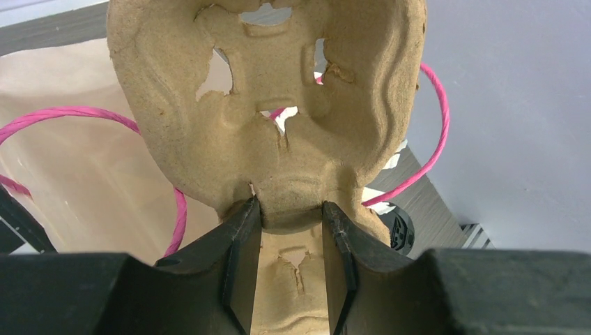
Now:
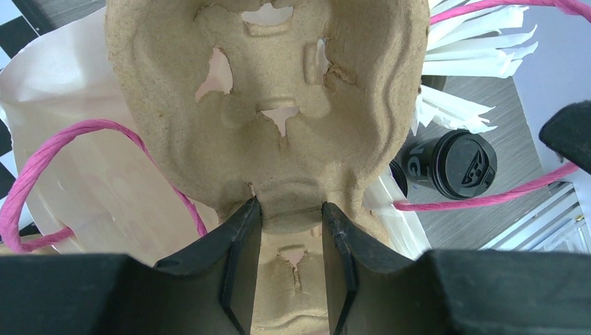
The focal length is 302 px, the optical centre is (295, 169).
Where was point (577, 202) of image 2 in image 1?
[488, 239]
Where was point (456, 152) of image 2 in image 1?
hidden
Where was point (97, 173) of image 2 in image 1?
hidden
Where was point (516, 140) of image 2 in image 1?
[427, 197]
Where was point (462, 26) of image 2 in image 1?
hidden
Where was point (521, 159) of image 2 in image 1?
[435, 212]
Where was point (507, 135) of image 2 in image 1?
[418, 195]
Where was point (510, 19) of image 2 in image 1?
hidden
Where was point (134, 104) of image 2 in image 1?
moved
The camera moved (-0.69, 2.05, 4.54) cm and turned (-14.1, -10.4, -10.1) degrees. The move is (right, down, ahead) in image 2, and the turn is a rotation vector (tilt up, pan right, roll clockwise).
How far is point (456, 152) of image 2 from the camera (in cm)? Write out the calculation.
Same point in image 1: hidden, so can't triangulate
Depth ≈ 36.4 cm
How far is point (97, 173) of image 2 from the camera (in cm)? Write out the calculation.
Same point in image 1: hidden, so can't triangulate
Depth ≈ 32.0 cm
